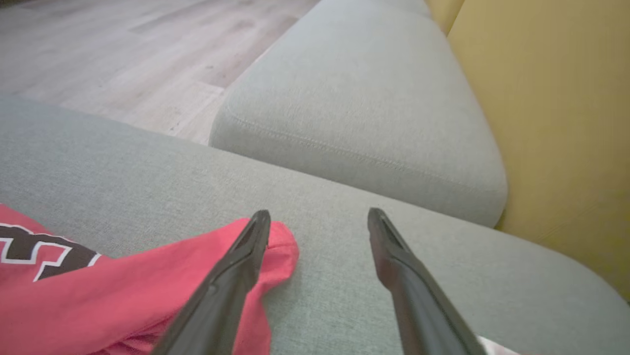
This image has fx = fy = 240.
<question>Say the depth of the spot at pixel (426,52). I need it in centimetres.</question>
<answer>approximately 66.7 cm</answer>
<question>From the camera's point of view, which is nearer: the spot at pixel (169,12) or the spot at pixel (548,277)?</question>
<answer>the spot at pixel (548,277)</answer>
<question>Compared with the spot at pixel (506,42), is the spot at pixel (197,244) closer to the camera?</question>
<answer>yes</answer>
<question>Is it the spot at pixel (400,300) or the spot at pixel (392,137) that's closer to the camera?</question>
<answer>the spot at pixel (400,300)</answer>
